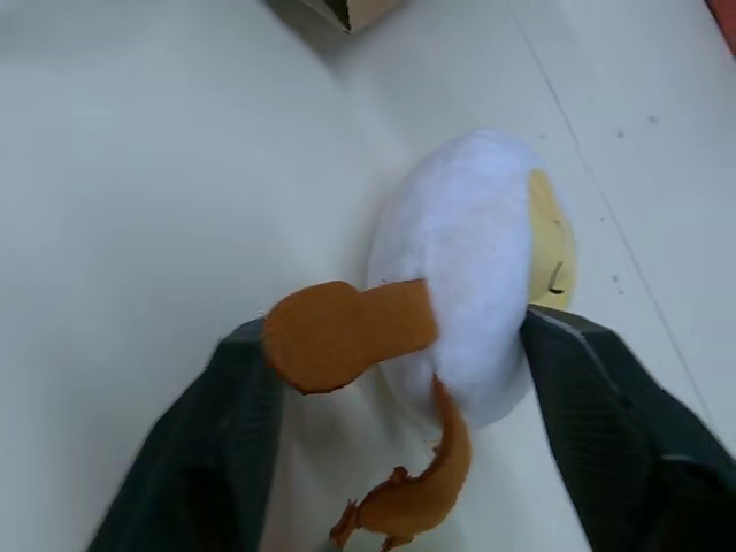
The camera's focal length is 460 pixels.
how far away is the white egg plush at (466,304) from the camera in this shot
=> 8.7 centimeters
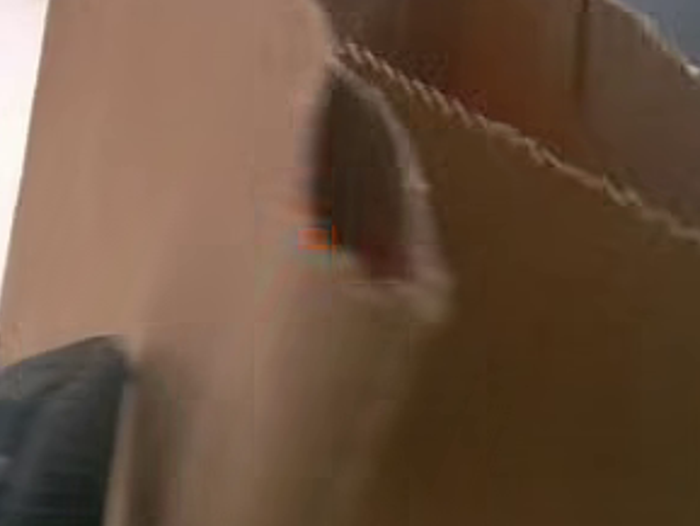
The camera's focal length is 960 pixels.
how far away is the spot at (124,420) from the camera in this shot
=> 9.5 centimeters
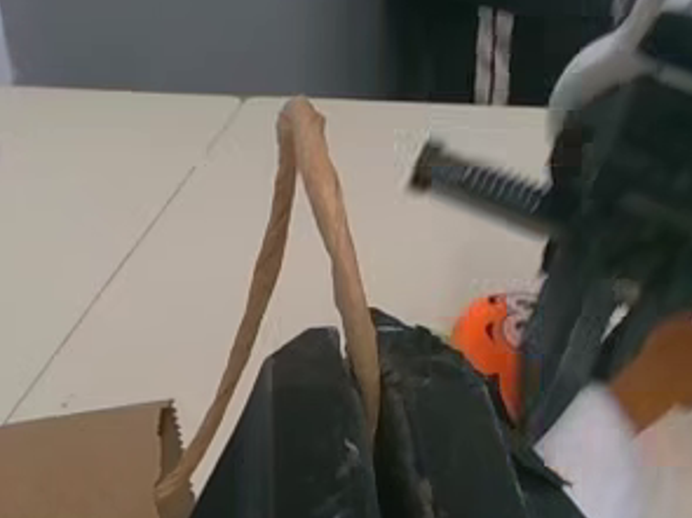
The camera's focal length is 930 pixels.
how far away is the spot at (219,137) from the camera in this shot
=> 73.3 centimeters
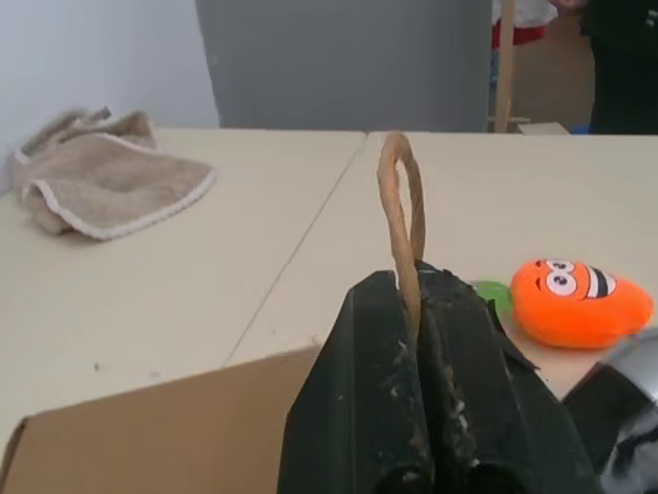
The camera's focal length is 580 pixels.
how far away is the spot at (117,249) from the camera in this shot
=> 61.9 centimeters
